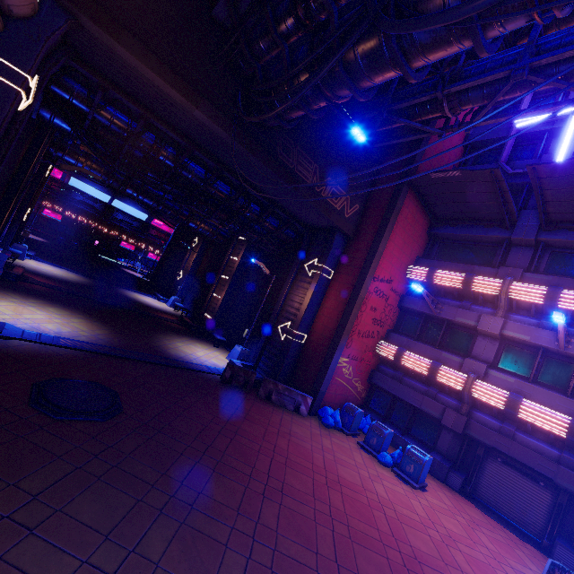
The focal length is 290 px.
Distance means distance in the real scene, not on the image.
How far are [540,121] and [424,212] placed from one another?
1471 cm

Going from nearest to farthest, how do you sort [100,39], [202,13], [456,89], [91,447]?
[91,447], [100,39], [202,13], [456,89]

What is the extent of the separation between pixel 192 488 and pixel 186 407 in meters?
3.58

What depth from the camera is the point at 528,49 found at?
891 cm

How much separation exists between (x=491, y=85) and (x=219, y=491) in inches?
586

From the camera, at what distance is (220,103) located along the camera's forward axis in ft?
33.7

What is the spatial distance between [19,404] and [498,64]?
16.9m

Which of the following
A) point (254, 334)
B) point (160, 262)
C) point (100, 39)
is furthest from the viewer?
point (160, 262)

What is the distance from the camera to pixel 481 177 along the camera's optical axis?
39.9 feet

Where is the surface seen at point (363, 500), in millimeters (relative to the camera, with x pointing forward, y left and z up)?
(8422, -2250, -6277)

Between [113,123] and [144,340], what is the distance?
970 centimetres

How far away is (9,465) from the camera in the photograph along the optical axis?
4.87 m

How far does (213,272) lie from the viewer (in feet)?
86.5

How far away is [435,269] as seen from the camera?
15.4 meters

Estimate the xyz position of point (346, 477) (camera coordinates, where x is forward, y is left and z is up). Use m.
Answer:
(9.35, -1.94, -6.21)

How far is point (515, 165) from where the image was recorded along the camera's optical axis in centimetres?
1498

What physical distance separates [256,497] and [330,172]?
13242 mm

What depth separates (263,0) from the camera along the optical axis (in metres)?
7.64

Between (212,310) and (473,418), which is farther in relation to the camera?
(212,310)

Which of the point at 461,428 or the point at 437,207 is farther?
the point at 437,207

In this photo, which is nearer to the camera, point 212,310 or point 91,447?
point 91,447

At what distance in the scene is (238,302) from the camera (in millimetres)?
21688

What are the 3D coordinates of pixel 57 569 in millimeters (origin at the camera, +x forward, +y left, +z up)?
(3746, 2991, -3682)
